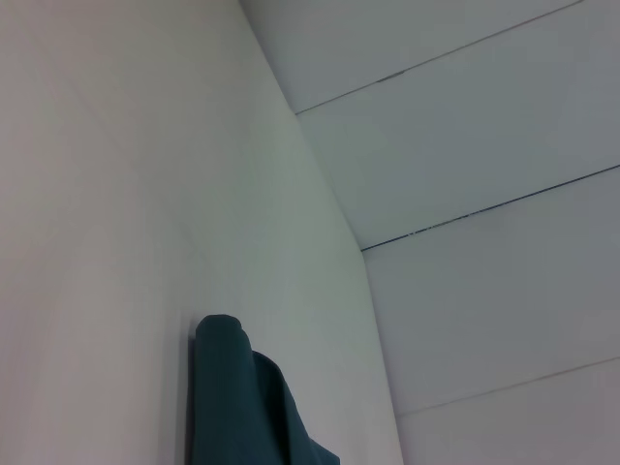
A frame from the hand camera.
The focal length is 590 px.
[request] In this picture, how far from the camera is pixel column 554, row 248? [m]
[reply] About 1.084 m
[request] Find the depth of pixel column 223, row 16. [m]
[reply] About 0.743 m
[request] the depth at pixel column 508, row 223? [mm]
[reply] About 1160 mm
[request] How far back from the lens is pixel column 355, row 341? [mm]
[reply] About 878 mm
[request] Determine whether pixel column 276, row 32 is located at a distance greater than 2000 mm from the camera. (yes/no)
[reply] No
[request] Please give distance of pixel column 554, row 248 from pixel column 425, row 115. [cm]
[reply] About 34.1 cm
